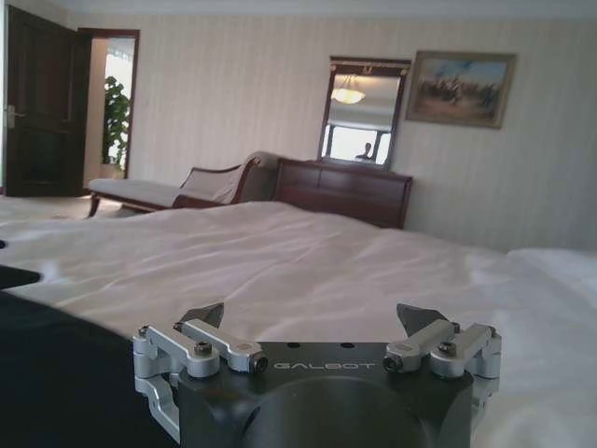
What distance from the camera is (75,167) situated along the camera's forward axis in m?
4.568

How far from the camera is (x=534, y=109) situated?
118.27 inches

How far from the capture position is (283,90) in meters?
3.685

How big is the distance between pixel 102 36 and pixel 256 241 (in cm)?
471.2

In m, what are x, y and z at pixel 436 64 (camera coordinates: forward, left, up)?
(3.196, -1.246, 1.433)

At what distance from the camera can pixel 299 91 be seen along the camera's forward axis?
3.633 metres

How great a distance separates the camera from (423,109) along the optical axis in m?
3.271

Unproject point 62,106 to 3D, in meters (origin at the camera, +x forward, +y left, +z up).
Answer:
(4.311, 2.759, 1.438)

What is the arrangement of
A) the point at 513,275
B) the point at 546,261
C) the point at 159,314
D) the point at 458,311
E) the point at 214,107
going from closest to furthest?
the point at 159,314
the point at 458,311
the point at 513,275
the point at 546,261
the point at 214,107

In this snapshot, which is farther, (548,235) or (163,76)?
(163,76)

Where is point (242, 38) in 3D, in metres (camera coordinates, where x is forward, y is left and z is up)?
(3.763, 0.534, 1.956)

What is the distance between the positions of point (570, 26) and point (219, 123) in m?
3.213

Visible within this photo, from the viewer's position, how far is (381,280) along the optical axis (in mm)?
727

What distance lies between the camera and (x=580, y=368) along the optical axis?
0.462 m

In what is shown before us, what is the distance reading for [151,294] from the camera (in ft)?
1.575

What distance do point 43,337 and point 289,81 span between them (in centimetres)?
367.3

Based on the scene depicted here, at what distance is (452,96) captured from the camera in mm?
3183

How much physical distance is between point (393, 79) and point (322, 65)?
0.706 meters

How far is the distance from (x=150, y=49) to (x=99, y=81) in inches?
42.13

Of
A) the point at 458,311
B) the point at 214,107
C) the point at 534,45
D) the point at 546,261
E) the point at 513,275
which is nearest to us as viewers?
the point at 458,311

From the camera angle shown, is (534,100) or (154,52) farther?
(154,52)

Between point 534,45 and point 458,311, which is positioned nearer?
point 458,311

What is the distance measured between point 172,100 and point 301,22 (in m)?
1.657
